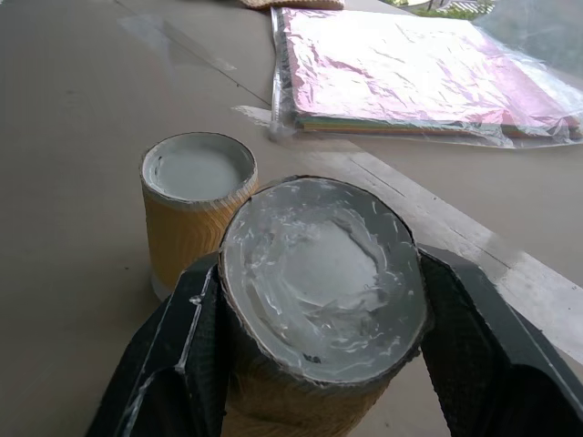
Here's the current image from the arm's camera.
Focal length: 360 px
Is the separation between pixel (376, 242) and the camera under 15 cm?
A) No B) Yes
B

